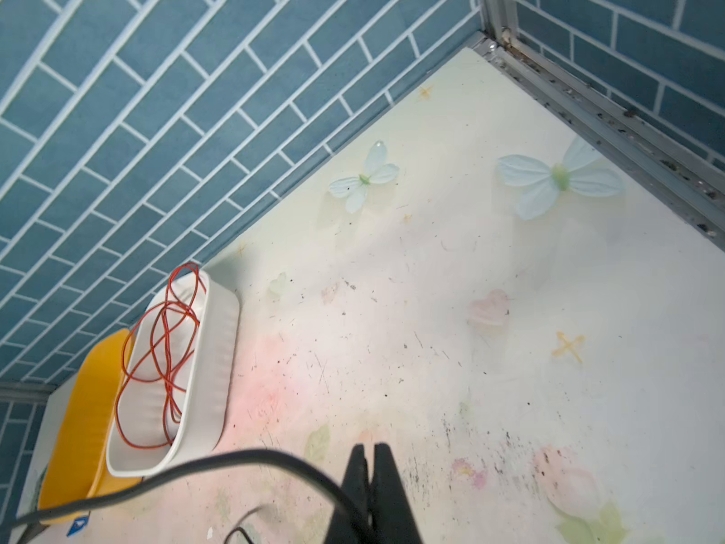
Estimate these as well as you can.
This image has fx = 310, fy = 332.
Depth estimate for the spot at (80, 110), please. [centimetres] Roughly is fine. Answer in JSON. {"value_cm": 40}
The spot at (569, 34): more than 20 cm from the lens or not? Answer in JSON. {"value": true}
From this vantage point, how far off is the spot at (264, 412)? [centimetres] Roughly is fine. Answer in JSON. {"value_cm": 37}
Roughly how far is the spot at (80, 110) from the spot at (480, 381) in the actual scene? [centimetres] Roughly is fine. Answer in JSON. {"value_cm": 55}
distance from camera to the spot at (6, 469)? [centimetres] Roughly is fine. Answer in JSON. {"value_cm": 66}
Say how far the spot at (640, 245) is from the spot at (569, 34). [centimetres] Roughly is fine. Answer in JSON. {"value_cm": 26}
